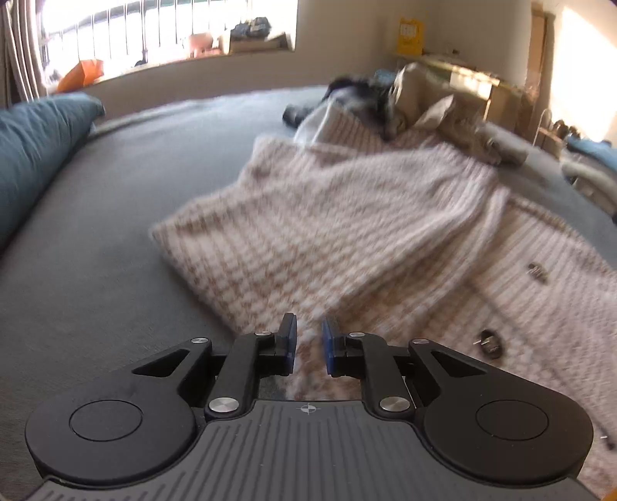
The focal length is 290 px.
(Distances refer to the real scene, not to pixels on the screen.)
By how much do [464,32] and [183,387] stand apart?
2.34m

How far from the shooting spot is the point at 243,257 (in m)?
0.23

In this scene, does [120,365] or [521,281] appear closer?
[120,365]

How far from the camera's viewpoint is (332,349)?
0.330 ft

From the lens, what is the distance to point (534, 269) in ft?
0.79

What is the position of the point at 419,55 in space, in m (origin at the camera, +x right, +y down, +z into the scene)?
(0.711, -1.274, 1.444)

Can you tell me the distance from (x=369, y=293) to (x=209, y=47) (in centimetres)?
192.4

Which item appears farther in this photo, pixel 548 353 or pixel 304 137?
pixel 304 137

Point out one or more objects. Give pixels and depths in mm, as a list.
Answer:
- grey bed cover [96,270]: 233 mm
- pink-and-white checked knitted garment [347,231]: 251 mm

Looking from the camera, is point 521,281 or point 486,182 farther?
point 486,182

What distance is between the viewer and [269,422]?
0.181 feet

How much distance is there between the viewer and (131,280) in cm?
22.8

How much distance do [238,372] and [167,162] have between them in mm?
444

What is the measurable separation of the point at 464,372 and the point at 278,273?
0.16m

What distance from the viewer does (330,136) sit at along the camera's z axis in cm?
39.7

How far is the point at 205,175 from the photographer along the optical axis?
0.38m

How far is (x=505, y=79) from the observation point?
4.201 ft

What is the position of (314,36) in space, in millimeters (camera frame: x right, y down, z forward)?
(30, -1276, 1354)
